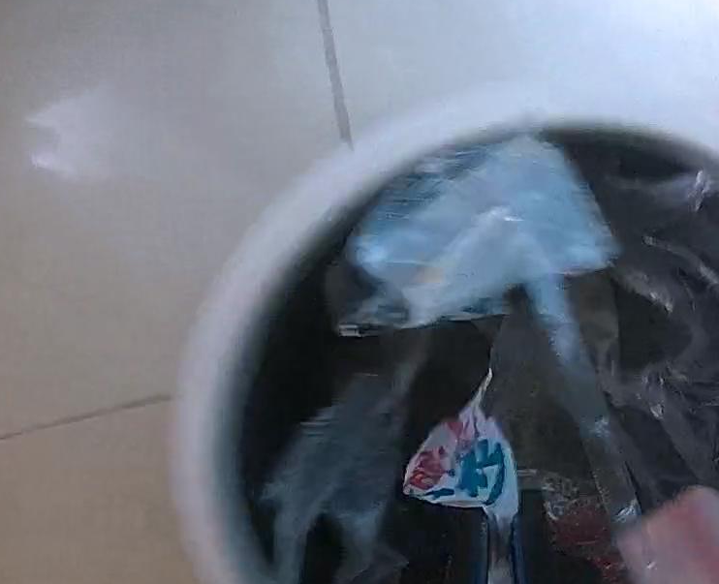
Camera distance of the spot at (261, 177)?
around 41.6 cm
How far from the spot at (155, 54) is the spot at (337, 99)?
around 14.9 cm
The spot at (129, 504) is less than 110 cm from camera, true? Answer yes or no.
yes
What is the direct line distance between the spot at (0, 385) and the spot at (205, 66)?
around 32.0 cm
